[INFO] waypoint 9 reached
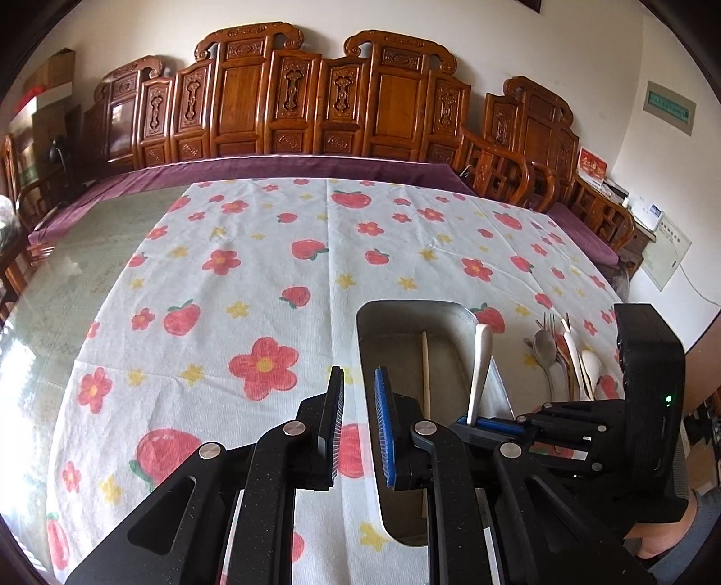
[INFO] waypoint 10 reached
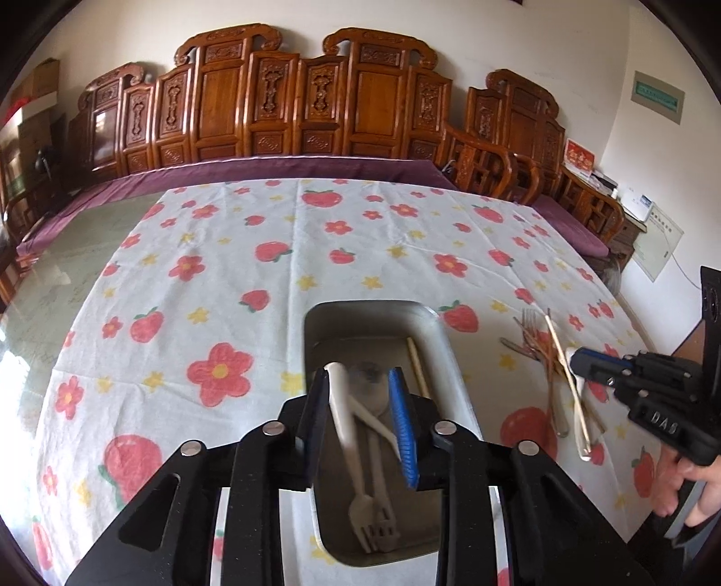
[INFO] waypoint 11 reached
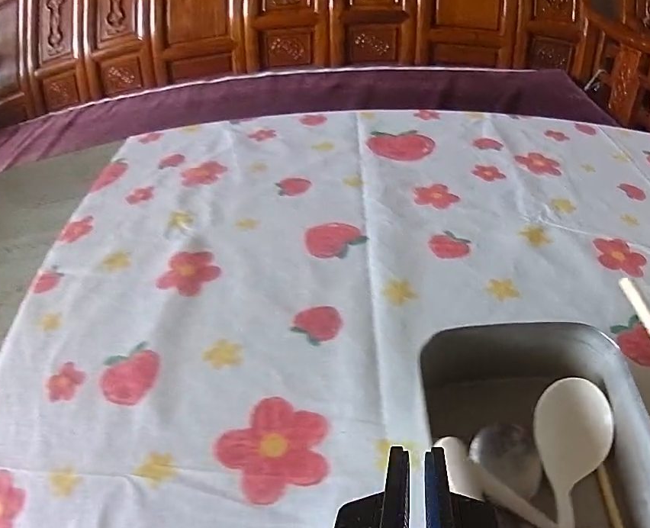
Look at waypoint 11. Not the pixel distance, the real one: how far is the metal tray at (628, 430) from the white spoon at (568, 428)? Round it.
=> Approx. 4 centimeters
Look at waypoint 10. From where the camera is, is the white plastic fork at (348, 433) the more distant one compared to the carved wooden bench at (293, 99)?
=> No
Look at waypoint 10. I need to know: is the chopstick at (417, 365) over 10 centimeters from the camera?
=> Yes
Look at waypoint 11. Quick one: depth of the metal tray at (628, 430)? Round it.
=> Approx. 21 centimeters
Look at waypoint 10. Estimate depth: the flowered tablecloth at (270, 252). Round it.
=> Approx. 37 centimeters
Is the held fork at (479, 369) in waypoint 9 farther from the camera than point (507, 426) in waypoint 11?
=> No
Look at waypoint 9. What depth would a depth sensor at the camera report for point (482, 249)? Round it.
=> Approx. 46 centimeters
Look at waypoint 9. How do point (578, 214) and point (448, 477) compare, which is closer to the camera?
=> Point (448, 477)
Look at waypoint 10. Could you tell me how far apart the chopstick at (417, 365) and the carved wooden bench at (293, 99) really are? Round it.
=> Approx. 120 centimeters
